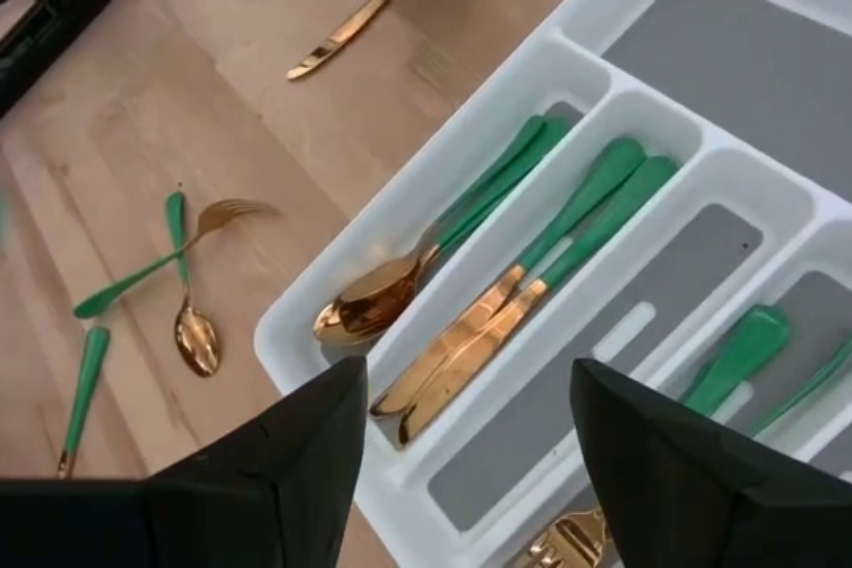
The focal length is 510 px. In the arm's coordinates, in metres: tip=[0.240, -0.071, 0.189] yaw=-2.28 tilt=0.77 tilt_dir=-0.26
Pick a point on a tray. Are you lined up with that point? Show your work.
Tray: at (800, 95)
Where the gripper would land if lowered vertically: (580, 422)
Error right in the picture ≈ 0.136 m
Error up in the picture ≈ 0.175 m
Picture right, in the arm's axes = (cos(yaw), sin(yaw)) = (cos(-2.28), sin(-2.28)) = (-0.651, -0.759)
Picture up, in the arm's axes = (-sin(yaw), cos(yaw)) = (0.759, -0.651)
Move = error right × picture right + error up × picture up = 0.136 × (-0.651, -0.759) + 0.175 × (0.759, -0.651) = (0.044, -0.217) m
Target = tip + move = (0.240, -0.071) + (0.044, -0.217) = (0.284, -0.288) m
Length of the move = √(0.044² + (-0.217)²) = 0.221 m
Lined up (within 0.02 m)? 0.221 ≥ 0.02, so no
